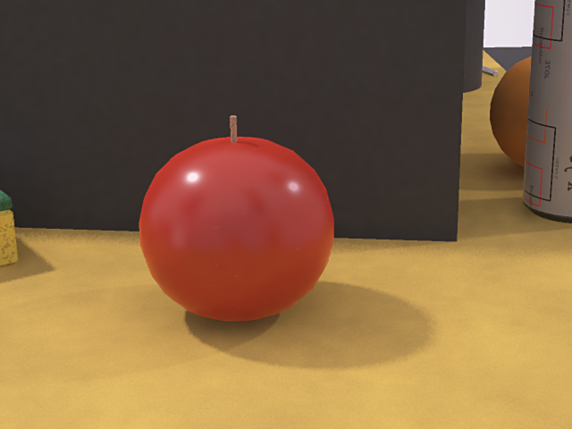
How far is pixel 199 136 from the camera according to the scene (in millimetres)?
485

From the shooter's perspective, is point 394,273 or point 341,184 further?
point 341,184

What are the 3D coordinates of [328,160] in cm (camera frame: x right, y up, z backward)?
(2.1, 2.6, -48.0)

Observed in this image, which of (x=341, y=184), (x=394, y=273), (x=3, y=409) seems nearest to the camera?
(x=3, y=409)

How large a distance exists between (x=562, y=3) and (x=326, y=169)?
139 mm

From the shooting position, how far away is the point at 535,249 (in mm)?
472

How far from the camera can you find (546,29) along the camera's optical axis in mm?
484

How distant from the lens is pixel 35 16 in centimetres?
47.8

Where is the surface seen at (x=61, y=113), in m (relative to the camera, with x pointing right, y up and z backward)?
(-0.113, 0.050, -0.492)

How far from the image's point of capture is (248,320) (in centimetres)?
39.2

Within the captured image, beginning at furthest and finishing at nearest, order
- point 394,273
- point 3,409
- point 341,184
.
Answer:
point 341,184, point 394,273, point 3,409

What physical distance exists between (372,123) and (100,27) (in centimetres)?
13.9

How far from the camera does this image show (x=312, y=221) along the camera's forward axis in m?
0.375

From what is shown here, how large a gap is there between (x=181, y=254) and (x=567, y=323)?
15.7cm

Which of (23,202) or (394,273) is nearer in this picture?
(394,273)

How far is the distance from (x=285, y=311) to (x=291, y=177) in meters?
0.065

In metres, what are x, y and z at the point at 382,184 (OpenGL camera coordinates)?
(0.047, 0.015, -0.480)

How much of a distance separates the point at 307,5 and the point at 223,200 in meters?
0.136

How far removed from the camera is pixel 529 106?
50.9 cm

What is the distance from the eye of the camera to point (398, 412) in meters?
0.330

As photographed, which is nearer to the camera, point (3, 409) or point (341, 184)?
point (3, 409)

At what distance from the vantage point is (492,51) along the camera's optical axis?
509.4 cm

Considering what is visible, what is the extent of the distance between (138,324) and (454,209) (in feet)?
0.555
